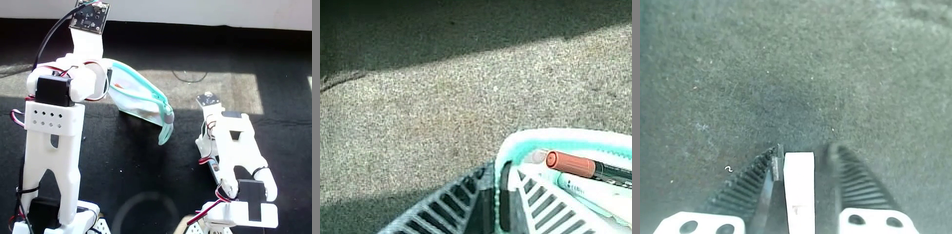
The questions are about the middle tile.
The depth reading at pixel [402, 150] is 24.4 cm.
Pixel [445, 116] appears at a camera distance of 24.1 cm.
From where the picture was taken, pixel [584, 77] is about 22.9 cm away.
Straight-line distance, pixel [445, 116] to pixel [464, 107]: 1.1 cm.
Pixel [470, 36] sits 24.4 cm from the camera.
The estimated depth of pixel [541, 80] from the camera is 23.3 cm.
